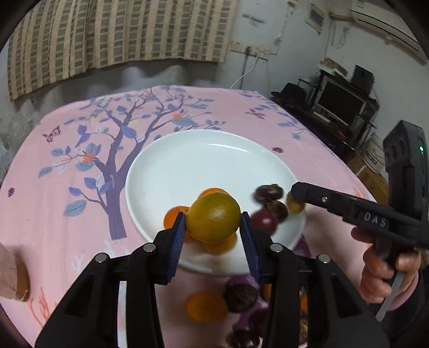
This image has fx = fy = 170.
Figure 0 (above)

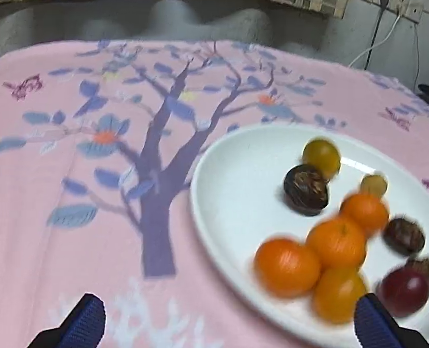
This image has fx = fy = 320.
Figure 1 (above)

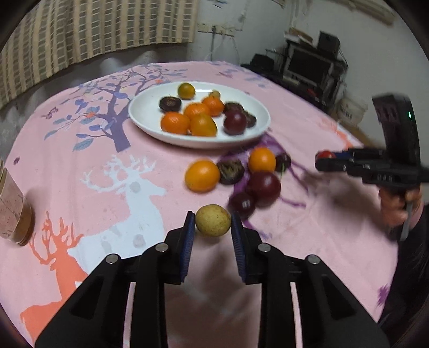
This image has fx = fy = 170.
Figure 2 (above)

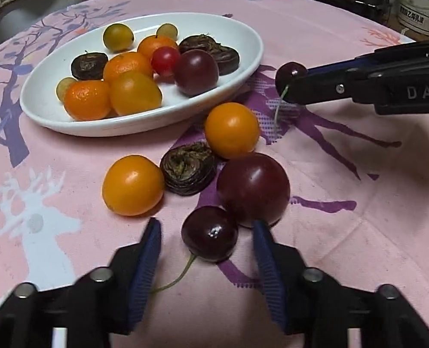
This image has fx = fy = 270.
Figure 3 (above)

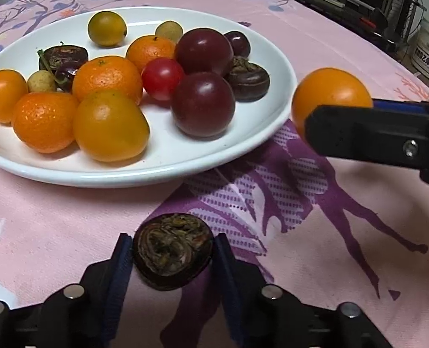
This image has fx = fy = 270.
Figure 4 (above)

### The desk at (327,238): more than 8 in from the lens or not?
No.

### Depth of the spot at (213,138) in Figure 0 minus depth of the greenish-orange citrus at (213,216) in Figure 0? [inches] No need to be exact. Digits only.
8

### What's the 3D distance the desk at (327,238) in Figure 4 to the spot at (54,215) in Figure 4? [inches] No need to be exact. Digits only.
6

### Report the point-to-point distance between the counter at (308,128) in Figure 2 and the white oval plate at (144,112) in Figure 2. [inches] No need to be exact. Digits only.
14

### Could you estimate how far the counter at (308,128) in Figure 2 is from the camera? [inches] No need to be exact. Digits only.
13

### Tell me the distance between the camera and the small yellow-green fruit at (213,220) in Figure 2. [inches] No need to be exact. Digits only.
4

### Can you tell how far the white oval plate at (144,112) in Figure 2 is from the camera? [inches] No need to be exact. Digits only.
11

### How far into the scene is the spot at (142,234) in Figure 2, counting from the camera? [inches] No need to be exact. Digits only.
6

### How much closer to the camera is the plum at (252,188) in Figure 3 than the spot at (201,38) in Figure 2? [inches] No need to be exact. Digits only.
30

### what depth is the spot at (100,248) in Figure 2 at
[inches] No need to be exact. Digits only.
5

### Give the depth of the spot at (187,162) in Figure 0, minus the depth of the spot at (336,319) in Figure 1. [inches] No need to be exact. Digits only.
4

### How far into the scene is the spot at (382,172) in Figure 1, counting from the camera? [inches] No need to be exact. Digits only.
13

